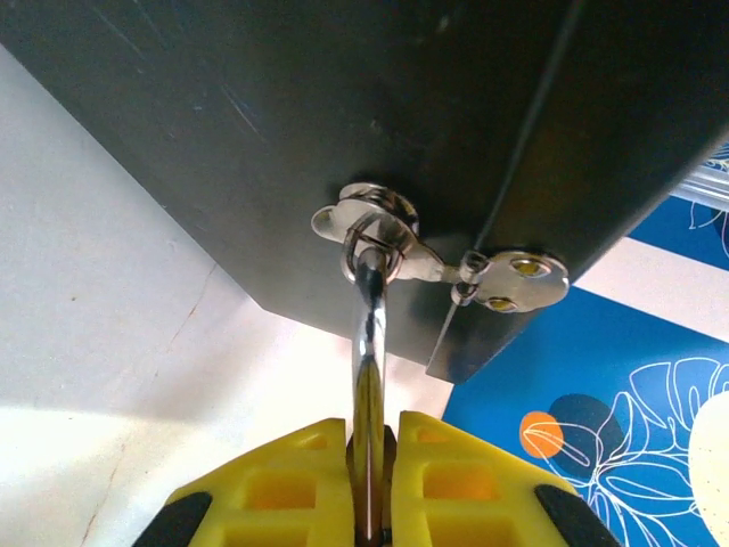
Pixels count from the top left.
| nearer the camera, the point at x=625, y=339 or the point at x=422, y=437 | the point at x=422, y=437 |
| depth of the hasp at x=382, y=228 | 0.072 meters |
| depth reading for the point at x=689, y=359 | 0.636 meters |
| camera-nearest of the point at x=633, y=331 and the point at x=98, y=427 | the point at x=98, y=427 |
